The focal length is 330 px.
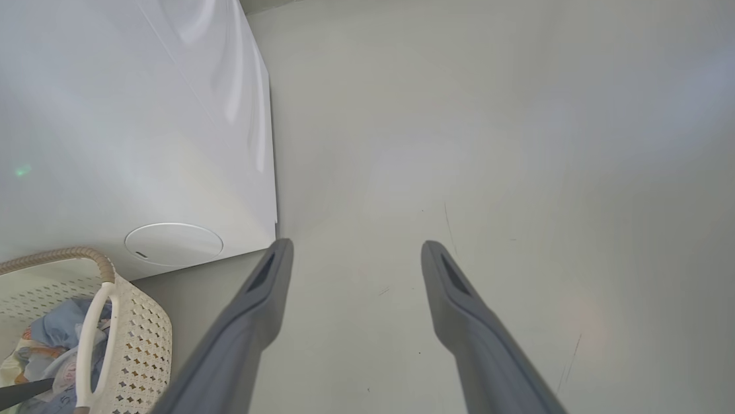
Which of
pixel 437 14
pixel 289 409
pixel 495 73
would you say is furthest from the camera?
pixel 437 14

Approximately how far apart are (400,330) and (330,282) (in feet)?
0.326

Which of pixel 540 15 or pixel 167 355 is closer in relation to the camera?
pixel 167 355

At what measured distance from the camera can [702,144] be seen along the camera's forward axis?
0.447 m

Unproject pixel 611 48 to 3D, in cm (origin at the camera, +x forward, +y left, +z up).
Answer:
(57.3, -42.0, 27.3)

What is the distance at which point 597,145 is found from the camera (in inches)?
18.47

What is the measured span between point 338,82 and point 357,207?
0.293 meters

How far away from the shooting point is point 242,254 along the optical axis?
1.457 feet

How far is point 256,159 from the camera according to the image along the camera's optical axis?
1.406ft

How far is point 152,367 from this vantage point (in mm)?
336

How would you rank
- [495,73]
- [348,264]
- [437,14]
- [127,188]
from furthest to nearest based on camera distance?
[437,14] → [495,73] → [348,264] → [127,188]

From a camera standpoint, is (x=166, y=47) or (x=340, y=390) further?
(x=340, y=390)

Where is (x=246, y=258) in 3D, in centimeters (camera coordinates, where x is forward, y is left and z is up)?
(44.0, 16.4, -6.9)

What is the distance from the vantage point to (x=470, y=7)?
0.706 metres

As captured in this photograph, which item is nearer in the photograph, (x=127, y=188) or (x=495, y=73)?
(x=127, y=188)

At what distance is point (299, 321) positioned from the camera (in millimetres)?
389

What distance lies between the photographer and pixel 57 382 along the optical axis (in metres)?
0.306

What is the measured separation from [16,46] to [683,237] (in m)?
0.615

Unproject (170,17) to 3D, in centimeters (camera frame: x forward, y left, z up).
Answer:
(25.7, 16.5, 15.9)

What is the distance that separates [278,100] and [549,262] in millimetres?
516

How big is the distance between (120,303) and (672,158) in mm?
671

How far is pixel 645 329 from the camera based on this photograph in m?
0.342

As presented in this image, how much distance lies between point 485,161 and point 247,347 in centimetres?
46.5
